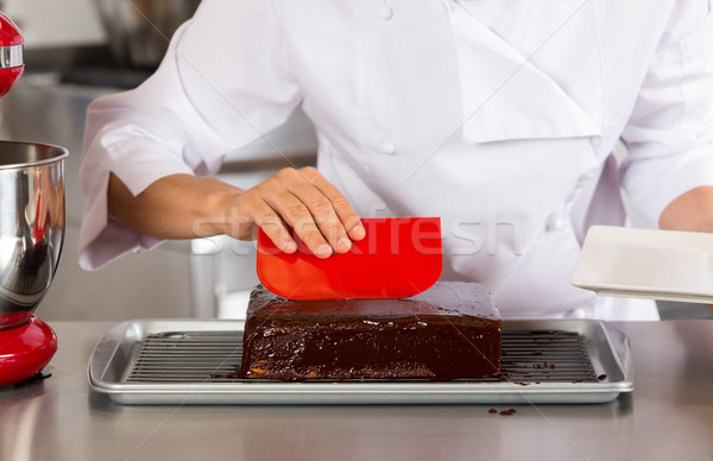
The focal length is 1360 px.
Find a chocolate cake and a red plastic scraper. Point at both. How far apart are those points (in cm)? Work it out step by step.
Chocolate cake: at (373, 336), depth ≈ 100.6 cm
Red plastic scraper: at (363, 265), depth ≈ 102.8 cm
Offset in the image plane ≈ 5.3 cm
Depth offset = 102.8 − 100.6 = 2.2 cm
Total distance = √(offset in the image plane² + depth offset²) = √(5.3² + 2.2²) = 5.7 cm
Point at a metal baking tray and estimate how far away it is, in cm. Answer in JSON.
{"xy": [216, 362], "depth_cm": 102.5}
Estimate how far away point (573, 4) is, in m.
1.25
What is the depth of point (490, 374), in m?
0.99
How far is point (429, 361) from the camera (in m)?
1.00
